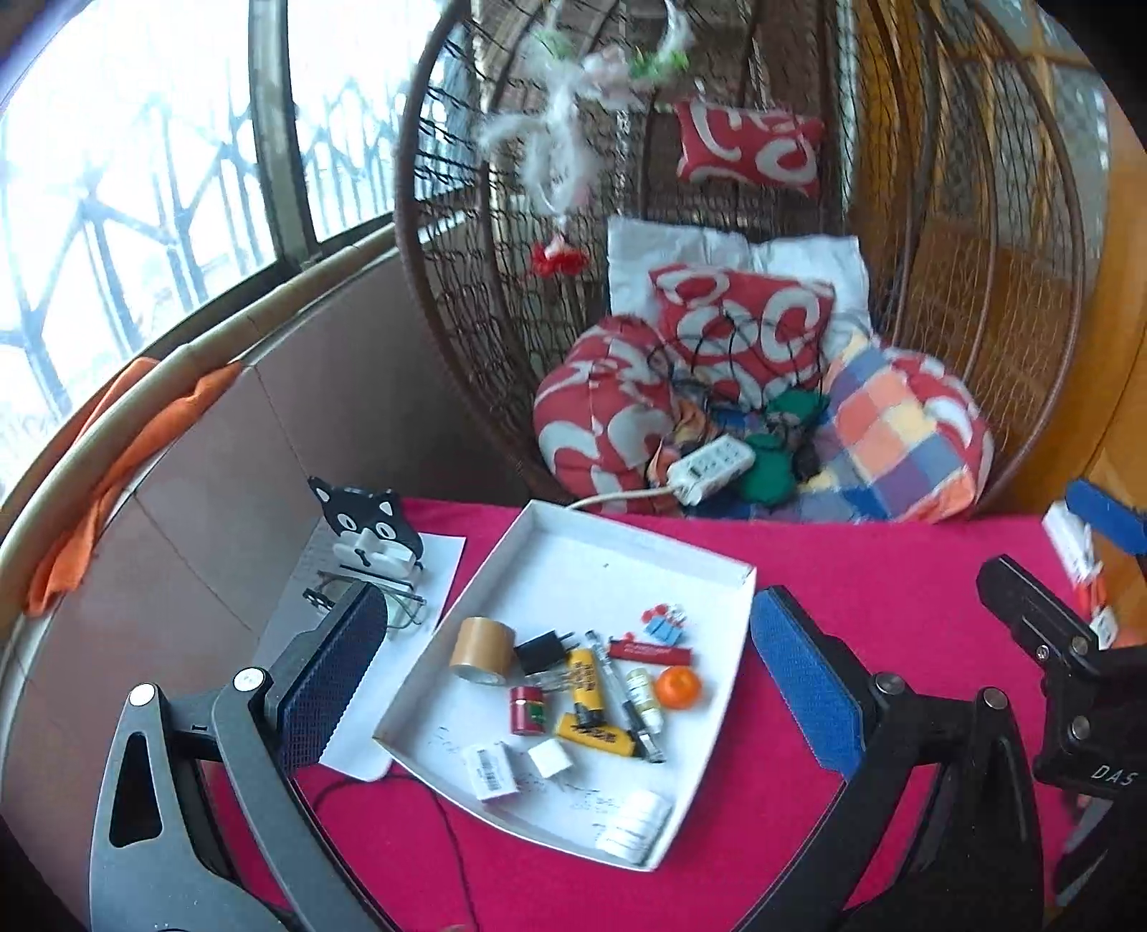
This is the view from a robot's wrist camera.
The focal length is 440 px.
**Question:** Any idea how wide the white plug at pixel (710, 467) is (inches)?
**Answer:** 2.2 in.

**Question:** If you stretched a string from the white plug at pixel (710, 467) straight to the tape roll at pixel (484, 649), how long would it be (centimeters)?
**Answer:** 34.5 cm.

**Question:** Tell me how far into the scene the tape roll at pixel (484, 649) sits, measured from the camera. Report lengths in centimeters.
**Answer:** 34.7 cm.

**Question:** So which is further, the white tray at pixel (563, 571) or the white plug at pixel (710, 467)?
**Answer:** The white plug.

